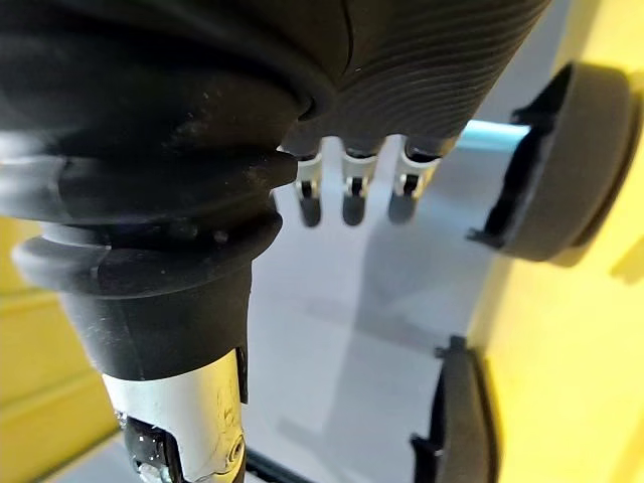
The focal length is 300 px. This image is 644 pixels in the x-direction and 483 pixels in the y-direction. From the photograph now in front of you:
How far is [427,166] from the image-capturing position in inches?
5.16

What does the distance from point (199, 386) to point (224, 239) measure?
41mm

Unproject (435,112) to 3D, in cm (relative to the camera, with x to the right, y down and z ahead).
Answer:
(3.3, -3.9, 8.4)

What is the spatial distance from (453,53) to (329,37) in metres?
0.029

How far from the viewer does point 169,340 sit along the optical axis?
0.227 ft

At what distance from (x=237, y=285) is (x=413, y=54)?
6.3 centimetres

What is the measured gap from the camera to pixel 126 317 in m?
0.064

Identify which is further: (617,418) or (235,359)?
(617,418)

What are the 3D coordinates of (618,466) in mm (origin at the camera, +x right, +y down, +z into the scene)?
(154, 108, 149)

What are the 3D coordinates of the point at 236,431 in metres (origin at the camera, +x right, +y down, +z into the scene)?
(-0.023, 0.054, 0.092)

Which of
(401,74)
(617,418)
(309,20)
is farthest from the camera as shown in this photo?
(617,418)

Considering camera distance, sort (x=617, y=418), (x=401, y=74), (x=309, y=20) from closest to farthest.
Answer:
(x=309, y=20)
(x=401, y=74)
(x=617, y=418)

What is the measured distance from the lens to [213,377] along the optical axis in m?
0.079

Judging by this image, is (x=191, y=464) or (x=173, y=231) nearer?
(x=173, y=231)

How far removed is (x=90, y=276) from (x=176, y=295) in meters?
0.015

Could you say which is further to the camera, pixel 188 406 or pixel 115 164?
pixel 188 406

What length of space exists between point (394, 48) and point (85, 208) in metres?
0.064

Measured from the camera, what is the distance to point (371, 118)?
0.280 feet

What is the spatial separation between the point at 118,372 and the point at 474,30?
0.351 feet

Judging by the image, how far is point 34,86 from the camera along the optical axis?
3.9 centimetres

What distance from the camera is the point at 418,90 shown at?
0.075 meters

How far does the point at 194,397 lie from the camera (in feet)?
0.258

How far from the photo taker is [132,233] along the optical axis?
0.182ft
